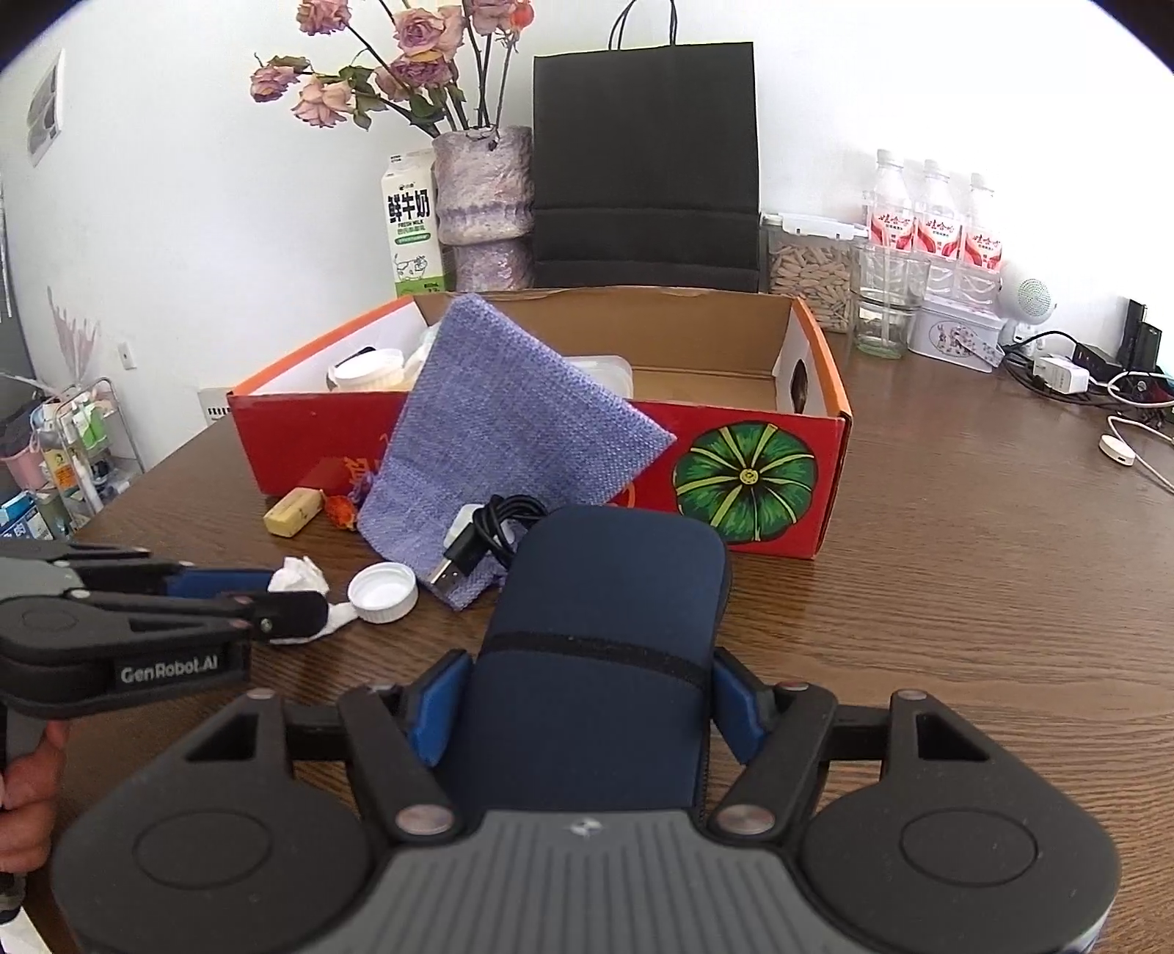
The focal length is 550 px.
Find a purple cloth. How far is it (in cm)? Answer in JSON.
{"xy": [499, 415], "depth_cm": 21.6}
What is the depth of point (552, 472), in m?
0.23
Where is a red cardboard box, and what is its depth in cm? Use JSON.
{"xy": [739, 372], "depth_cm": 40.8}
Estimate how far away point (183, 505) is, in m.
0.31
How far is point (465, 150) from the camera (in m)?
0.51
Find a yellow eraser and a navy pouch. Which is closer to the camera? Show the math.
Yellow eraser: at (299, 505), depth ≈ 27.2 cm
Navy pouch: at (585, 700), depth ≈ 11.5 cm
Compare the depths: 11.5 < 27.2
Closer: navy pouch
